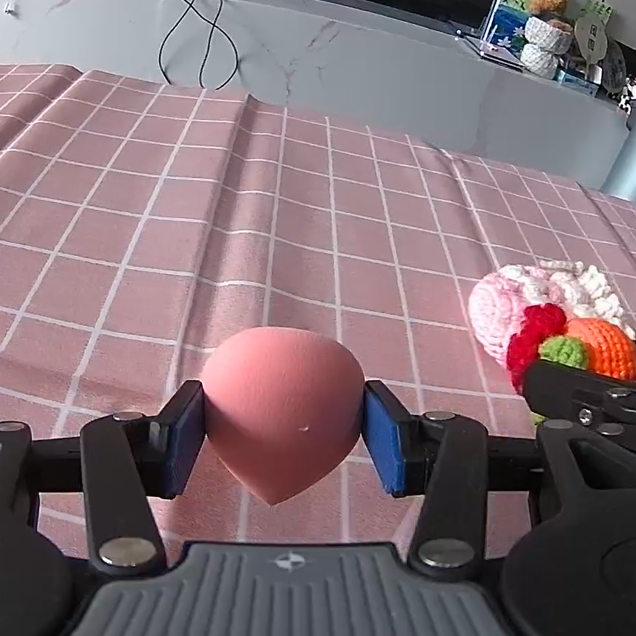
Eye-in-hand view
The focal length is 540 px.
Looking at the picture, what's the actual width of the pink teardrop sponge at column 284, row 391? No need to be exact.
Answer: Somewhere near 4 cm.
